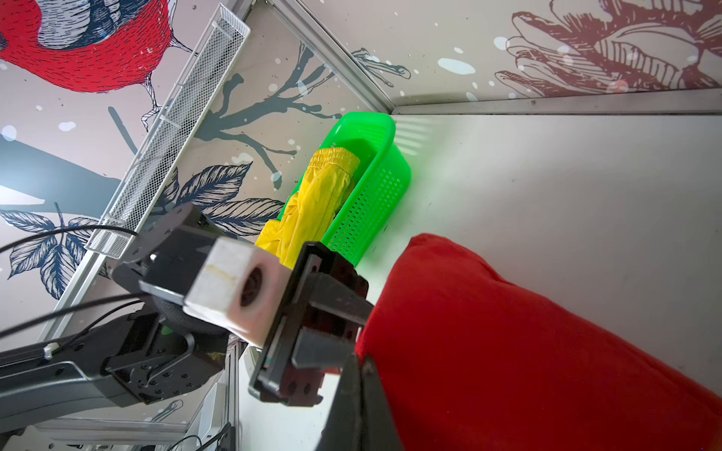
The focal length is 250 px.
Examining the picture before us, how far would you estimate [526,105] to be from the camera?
0.345m

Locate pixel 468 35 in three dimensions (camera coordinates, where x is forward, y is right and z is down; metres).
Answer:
(0.336, 0.144, -0.232)

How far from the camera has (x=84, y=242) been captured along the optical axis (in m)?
0.507

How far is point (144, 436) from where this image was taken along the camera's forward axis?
2.045ft

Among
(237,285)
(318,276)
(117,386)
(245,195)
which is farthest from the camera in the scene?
(245,195)

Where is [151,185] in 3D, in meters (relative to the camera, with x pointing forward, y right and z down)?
(0.496, -0.409, -0.067)

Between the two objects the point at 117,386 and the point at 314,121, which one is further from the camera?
the point at 314,121

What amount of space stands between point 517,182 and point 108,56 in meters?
0.689

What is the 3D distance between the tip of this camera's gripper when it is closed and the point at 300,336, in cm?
7.3

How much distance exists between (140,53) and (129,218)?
0.947 feet

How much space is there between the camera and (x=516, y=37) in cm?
29.6

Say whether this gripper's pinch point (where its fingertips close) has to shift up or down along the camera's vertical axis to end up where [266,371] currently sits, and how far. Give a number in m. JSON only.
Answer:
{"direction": "down", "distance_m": 0.035}

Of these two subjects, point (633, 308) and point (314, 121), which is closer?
point (633, 308)

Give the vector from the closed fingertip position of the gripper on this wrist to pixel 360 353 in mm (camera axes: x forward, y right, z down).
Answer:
(3, 1, -3)

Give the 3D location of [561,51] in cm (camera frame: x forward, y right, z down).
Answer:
(27.6, 22.0, -17.4)

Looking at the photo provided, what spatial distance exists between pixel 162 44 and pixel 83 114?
186 mm

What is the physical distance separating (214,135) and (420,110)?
445 millimetres

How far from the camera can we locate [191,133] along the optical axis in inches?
19.31

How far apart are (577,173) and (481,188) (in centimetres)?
9.6

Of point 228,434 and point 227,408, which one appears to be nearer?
point 228,434

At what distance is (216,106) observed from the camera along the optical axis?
1.751ft

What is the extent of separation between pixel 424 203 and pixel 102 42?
24.09 inches

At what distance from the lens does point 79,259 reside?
511 millimetres

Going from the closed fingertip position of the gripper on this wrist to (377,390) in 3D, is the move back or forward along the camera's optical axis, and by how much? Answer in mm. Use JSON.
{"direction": "back", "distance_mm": 21}

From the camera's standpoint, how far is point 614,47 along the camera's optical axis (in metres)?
0.242

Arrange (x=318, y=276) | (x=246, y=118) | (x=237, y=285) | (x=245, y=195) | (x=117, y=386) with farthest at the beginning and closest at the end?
(x=245, y=195), (x=246, y=118), (x=117, y=386), (x=318, y=276), (x=237, y=285)

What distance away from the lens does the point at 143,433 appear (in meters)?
0.621
